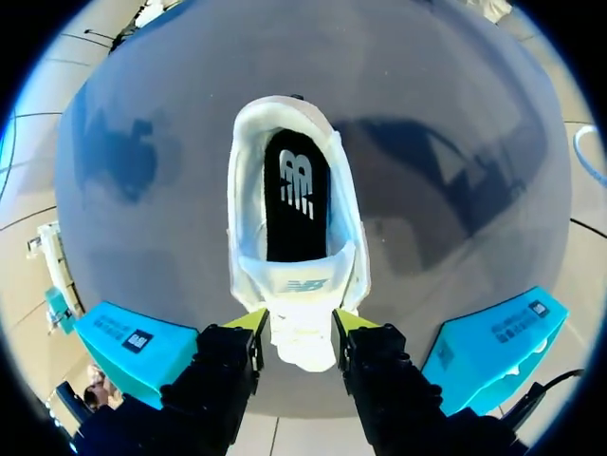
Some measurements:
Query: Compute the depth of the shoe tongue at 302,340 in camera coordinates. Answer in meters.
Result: about 0.174 m
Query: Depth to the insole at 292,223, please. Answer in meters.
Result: about 0.177 m
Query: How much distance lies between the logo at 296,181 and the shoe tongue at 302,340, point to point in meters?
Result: about 0.147 m
